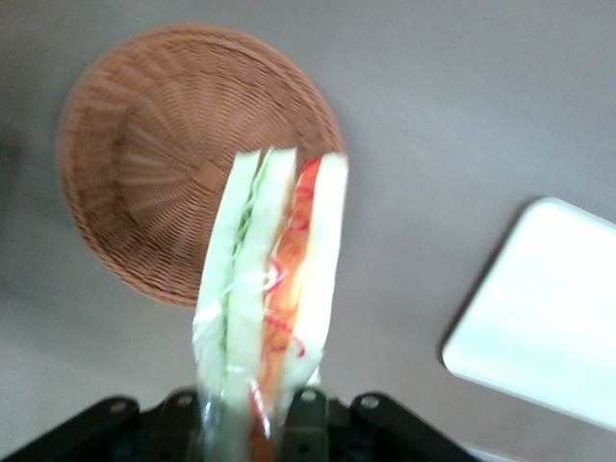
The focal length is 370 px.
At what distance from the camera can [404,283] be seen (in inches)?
19.15

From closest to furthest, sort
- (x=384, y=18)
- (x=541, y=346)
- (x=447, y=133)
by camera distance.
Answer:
(x=384, y=18) < (x=447, y=133) < (x=541, y=346)

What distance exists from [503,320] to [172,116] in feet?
1.600

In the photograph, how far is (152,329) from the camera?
493 mm

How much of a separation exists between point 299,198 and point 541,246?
437 mm

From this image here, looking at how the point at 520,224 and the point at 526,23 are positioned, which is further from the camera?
the point at 520,224

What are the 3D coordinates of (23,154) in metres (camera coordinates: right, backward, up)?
(-0.325, -0.420, 0.092)

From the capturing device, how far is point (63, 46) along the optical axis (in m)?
0.389

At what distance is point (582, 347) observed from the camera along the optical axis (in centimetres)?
52.3

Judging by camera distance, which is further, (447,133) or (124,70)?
(447,133)

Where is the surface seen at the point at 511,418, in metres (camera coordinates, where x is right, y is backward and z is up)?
(0.303, -0.559, -0.275)

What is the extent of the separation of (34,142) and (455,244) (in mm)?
511

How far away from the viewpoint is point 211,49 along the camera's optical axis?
355 mm

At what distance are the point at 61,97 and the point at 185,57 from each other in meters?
0.156

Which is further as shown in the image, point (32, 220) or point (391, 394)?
point (391, 394)

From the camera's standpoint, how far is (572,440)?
0.576 m

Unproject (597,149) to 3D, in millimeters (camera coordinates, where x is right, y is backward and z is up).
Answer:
(343, -444, 103)

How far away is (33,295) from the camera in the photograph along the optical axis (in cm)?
47.2

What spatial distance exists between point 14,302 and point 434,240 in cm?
54.0

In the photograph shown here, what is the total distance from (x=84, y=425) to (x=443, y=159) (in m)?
0.428

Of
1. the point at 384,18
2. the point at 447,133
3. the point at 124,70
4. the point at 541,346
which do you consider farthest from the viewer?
the point at 541,346

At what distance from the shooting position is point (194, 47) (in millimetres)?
353

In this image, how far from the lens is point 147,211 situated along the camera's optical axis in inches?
16.93
